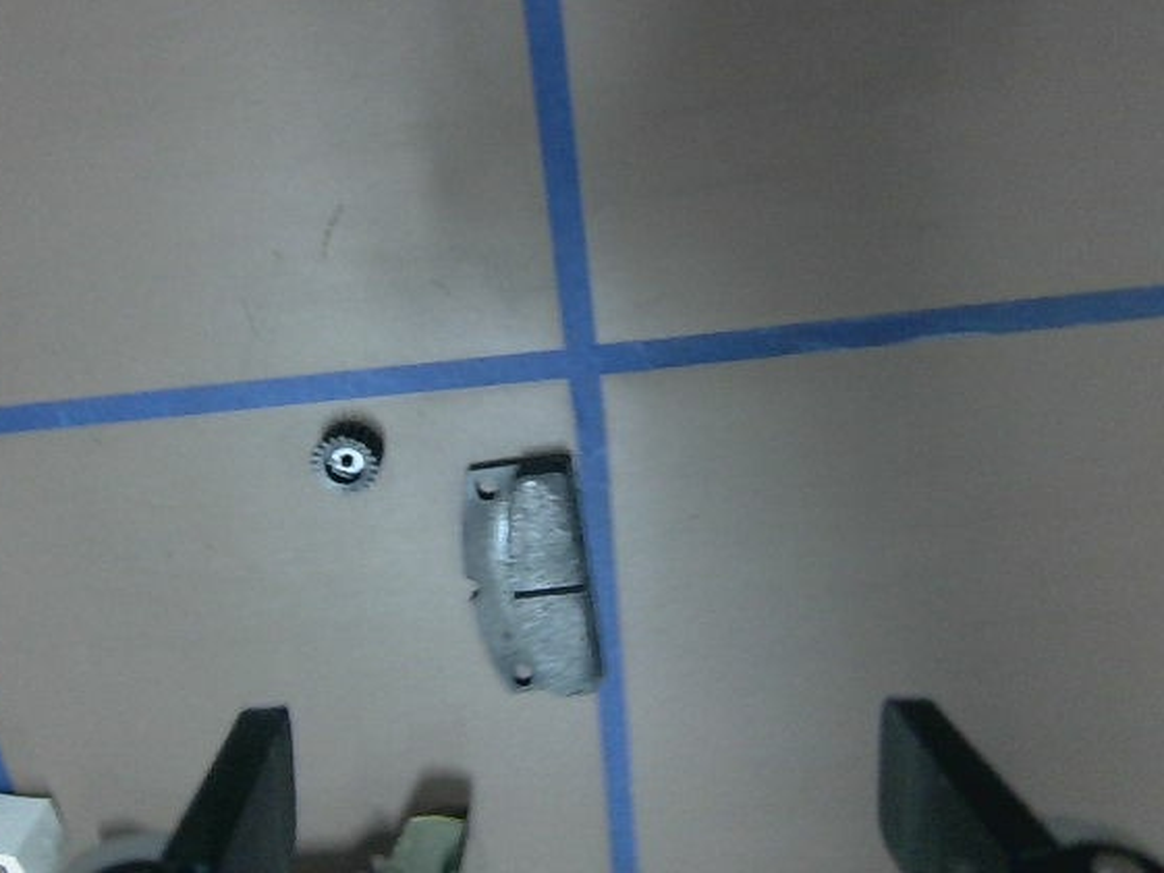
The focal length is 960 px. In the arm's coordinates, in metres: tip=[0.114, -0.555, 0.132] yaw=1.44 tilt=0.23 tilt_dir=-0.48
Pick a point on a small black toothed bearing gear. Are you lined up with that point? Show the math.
Small black toothed bearing gear: at (345, 457)
Going straight down, the gripper lands at: (584, 407)
Offset right in the picture ≈ -0.077 m
Offset up in the picture ≈ -0.016 m
Picture right, in the arm's axes = (cos(yaw), sin(yaw)) = (cos(1.44), sin(1.44)) = (0.130, 0.991)
Picture up, in the arm's axes = (-sin(yaw), cos(yaw)) = (-0.991, 0.130)
Move = offset right × picture right + offset up × picture up = -0.077 × (0.130, 0.991) + (-0.016) × (-0.991, 0.130) = (0.006, -0.078) m
Target = tip + move = (0.114, -0.555) + (0.006, -0.078) = (0.120, -0.633) m
Length of the move = √(0.006² + (-0.078)²) = 0.078 m
Lined up (within 0.02 m)? 0.078 ≥ 0.02, so no
